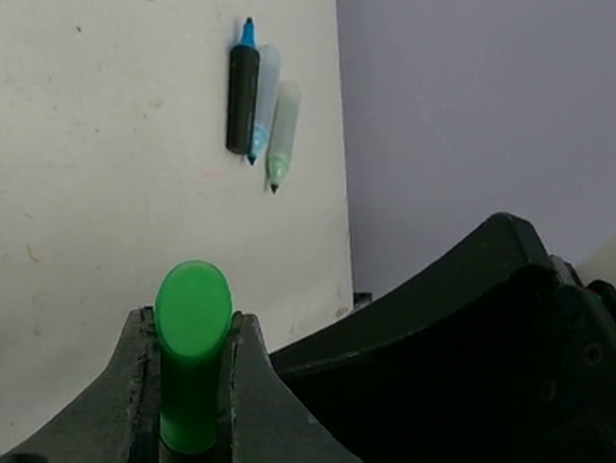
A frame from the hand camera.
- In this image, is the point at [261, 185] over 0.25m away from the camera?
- yes
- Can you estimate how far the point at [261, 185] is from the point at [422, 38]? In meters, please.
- Approximately 0.335m.
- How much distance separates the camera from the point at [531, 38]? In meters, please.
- It's roughly 0.713m from the lens.
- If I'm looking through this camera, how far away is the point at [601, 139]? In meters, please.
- About 0.706m from the camera.
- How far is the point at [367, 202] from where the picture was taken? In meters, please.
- Approximately 0.787m.
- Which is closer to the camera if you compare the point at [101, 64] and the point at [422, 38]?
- The point at [101, 64], I think.
